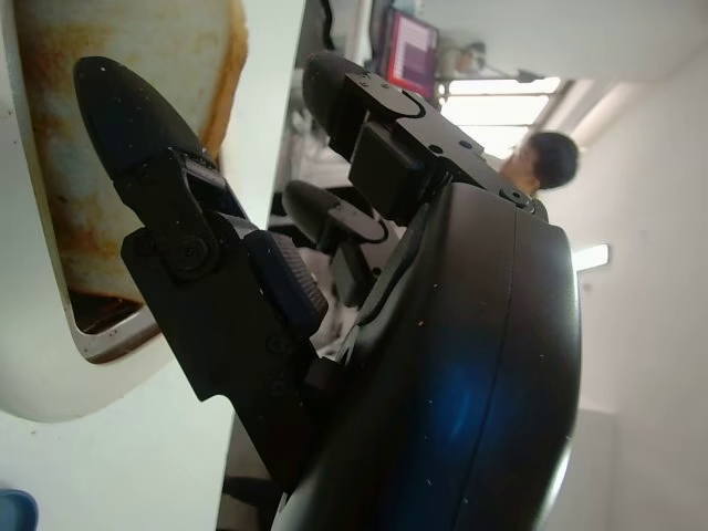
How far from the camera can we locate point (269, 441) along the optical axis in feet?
0.219

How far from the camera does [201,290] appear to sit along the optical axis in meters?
0.070

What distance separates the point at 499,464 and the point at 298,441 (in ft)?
0.120

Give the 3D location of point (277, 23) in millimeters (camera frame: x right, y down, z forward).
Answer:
(-100, -364, 511)

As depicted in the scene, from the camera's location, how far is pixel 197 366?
0.070 m

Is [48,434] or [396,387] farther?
[48,434]

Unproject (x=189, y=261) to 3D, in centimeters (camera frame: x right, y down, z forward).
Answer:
(-3.1, 0.0, 6.9)

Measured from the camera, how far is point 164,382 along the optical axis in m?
0.359

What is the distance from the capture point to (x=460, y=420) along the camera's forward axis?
51mm

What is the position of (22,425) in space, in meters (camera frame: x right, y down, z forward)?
(-0.218, 0.113, 0.219)

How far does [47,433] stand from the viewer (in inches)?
9.39

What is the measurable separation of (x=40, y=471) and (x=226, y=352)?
0.294 m

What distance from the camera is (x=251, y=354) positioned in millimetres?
68

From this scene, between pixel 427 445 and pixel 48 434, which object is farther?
pixel 48 434

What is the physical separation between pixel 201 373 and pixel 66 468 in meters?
0.305

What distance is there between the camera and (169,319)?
71mm

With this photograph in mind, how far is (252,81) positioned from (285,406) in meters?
0.521

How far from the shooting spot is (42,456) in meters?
0.237

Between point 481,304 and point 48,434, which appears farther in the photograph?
point 48,434

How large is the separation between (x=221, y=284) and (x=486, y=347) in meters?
0.052
